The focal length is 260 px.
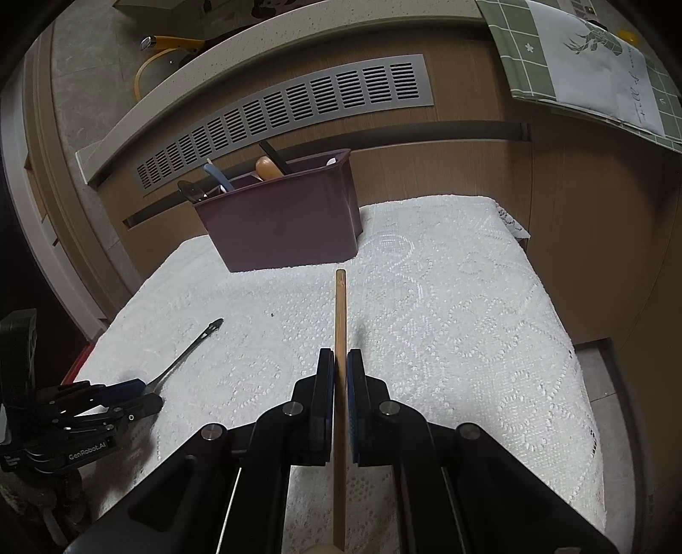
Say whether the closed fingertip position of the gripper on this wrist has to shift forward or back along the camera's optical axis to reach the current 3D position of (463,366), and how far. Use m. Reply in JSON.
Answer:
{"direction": "forward", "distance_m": 0.024}

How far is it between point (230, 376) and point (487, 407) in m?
0.189

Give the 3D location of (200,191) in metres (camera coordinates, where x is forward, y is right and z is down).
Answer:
(0.286, -0.178, -0.125)

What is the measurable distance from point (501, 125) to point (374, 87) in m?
0.190

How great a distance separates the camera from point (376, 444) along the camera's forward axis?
0.227 ft

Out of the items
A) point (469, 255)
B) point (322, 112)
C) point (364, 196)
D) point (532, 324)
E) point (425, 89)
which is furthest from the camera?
point (364, 196)

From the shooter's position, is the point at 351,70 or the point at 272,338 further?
the point at 351,70

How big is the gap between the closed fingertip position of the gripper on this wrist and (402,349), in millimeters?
65

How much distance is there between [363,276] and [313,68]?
0.303 metres

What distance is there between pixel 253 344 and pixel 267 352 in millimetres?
20

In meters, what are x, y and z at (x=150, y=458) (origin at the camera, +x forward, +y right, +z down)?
(0.136, -0.152, 0.136)

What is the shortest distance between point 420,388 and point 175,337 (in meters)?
0.257

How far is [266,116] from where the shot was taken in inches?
12.72

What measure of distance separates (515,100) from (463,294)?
1.023 ft

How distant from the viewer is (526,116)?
24.5 cm

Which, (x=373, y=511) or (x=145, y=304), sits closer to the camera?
(x=373, y=511)

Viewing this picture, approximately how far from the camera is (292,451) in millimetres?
67

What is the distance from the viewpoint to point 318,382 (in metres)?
0.097

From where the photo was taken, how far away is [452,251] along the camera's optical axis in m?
0.249

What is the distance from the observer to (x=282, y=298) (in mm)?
261

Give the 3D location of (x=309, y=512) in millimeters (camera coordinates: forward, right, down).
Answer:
(103, -16, 122)

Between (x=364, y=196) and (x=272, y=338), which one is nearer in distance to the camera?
(x=272, y=338)

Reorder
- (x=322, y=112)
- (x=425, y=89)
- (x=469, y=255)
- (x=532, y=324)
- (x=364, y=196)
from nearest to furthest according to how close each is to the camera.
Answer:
1. (x=532, y=324)
2. (x=469, y=255)
3. (x=425, y=89)
4. (x=322, y=112)
5. (x=364, y=196)

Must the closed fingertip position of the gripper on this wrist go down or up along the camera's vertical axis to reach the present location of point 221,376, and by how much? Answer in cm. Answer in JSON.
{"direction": "down", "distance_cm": 3.6}

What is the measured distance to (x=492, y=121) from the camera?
0.270m

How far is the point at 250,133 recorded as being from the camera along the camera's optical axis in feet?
1.128

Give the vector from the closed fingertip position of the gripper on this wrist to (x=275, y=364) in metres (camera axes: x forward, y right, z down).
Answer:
(0.066, -0.051, 0.022)
